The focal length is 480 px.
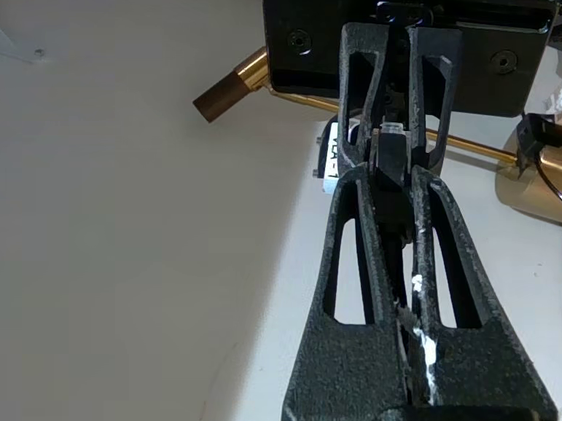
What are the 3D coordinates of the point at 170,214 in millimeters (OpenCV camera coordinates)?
(-117, 4, 534)

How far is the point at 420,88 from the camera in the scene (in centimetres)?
14.8

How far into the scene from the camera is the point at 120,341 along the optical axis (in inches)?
17.99

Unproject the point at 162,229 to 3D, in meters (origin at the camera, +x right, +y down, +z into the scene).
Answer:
(-0.123, 0.020, 0.523)

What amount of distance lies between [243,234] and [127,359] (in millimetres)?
168

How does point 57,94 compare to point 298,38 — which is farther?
point 57,94

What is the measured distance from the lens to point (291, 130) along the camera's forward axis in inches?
24.66

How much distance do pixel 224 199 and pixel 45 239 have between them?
0.180 metres

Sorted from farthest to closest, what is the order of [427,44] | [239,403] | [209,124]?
1. [209,124]
2. [239,403]
3. [427,44]

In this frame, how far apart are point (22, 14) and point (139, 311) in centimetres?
44.0

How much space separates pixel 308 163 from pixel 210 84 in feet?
0.567

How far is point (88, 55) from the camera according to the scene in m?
0.634

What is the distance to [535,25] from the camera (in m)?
0.167

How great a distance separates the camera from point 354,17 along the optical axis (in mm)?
181

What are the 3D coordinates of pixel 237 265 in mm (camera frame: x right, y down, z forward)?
(-44, 58, 513)

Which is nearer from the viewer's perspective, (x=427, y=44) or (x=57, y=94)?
(x=427, y=44)

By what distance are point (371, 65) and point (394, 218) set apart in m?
0.070

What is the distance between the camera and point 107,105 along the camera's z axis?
598 mm

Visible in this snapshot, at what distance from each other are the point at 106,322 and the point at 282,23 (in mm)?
364

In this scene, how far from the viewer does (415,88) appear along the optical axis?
14.7 centimetres

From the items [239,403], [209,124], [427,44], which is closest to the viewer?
[427,44]

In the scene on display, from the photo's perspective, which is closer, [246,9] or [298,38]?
[298,38]

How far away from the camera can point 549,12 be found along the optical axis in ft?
0.537
